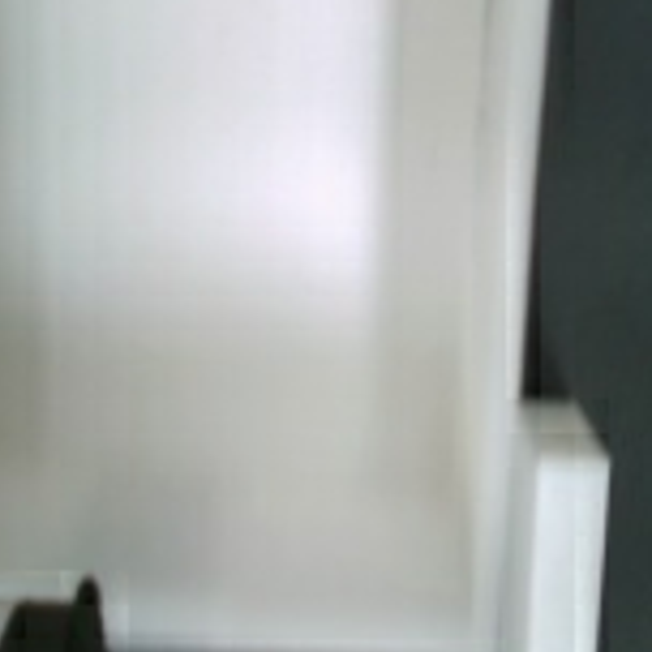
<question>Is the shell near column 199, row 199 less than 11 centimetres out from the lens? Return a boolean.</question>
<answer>false</answer>
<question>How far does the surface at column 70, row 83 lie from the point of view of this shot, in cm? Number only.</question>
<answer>21.1</answer>
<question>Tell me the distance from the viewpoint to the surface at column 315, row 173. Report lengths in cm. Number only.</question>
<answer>21.4</answer>
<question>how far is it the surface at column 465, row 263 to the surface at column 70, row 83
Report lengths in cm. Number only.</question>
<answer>12.8</answer>
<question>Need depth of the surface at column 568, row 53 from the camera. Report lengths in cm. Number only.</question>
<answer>20.7</answer>
